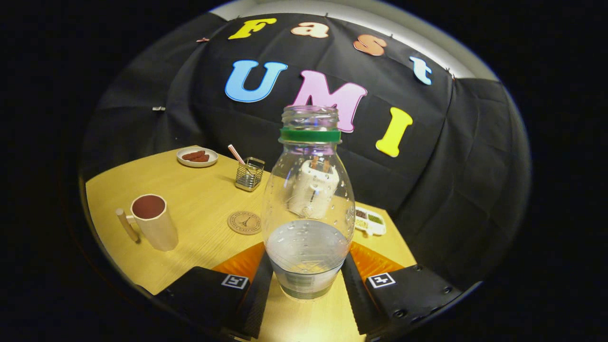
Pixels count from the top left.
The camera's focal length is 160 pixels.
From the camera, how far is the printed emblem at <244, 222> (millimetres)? 343 millimetres
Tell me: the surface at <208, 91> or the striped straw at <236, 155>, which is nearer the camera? The striped straw at <236, 155>
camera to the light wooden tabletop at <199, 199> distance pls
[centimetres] 37.7 centimetres
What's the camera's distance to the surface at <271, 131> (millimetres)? 718 millimetres
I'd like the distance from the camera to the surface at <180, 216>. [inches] 11.2 inches
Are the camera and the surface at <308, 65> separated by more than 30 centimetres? Yes
